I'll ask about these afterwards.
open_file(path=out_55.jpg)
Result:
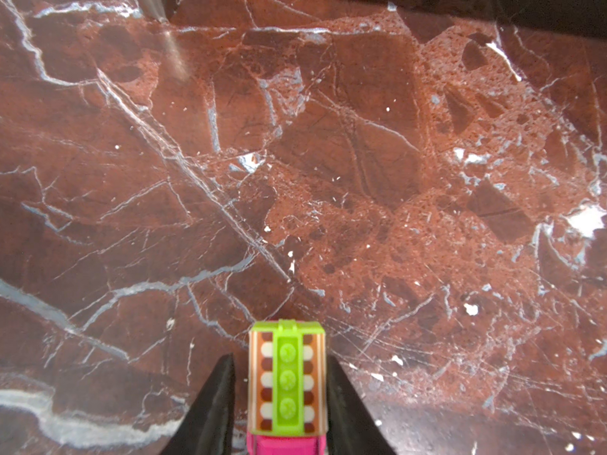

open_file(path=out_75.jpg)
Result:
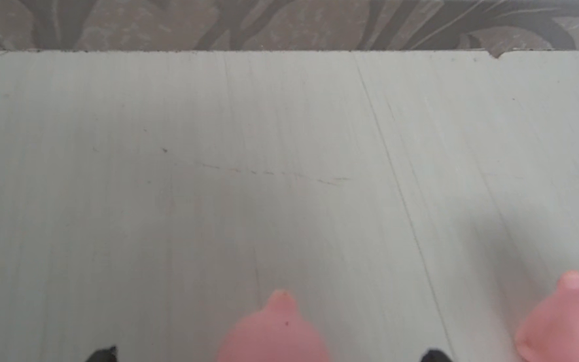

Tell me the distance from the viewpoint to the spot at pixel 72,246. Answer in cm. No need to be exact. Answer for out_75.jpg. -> 13 centimetres
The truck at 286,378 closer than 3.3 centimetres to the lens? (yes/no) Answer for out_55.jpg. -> No
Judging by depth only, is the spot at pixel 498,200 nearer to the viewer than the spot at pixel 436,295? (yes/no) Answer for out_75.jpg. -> No
